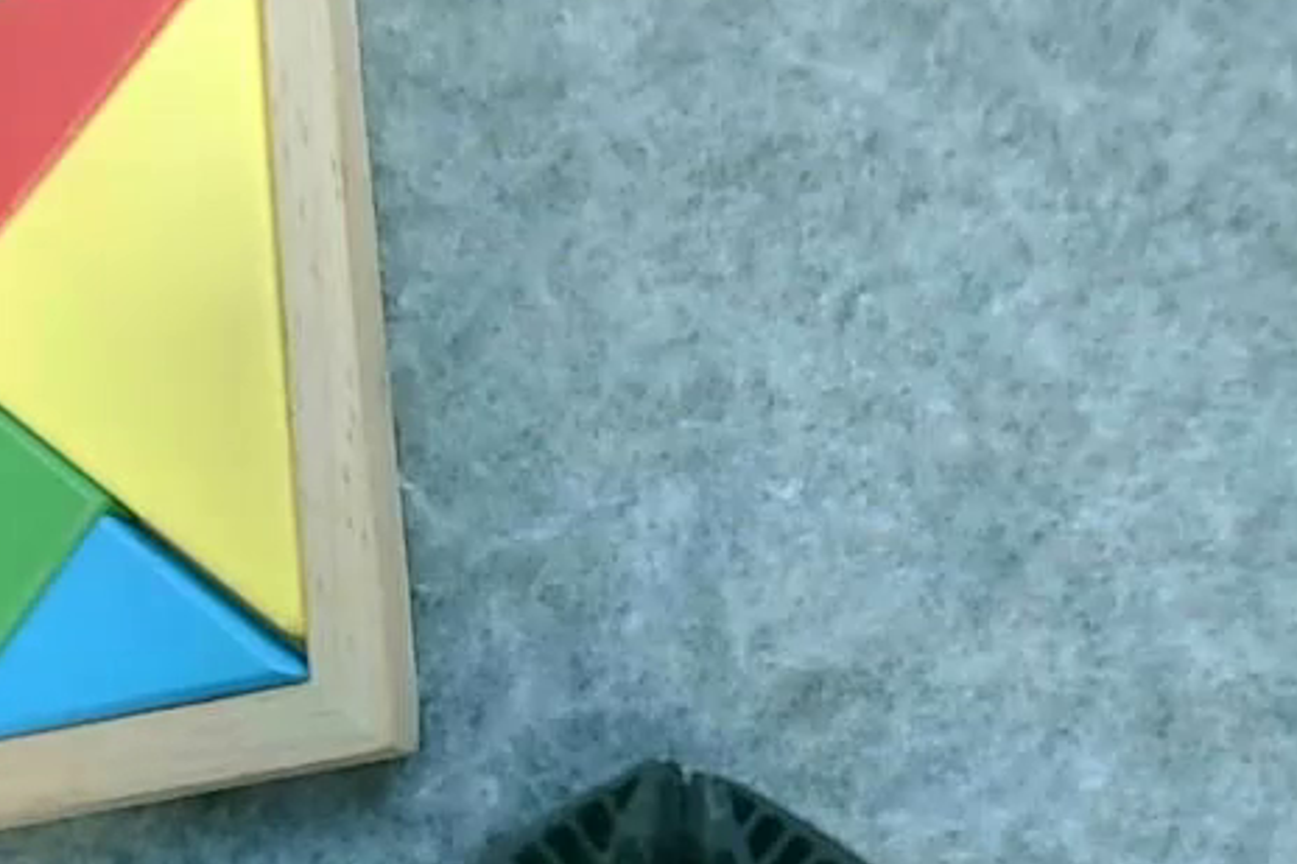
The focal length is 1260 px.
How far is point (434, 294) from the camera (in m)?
0.16
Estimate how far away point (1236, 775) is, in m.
0.14
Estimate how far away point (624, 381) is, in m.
0.16
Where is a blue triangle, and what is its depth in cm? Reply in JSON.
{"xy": [127, 633], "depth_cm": 14.9}
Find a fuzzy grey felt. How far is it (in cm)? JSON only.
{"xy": [1007, 353], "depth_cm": 15.1}
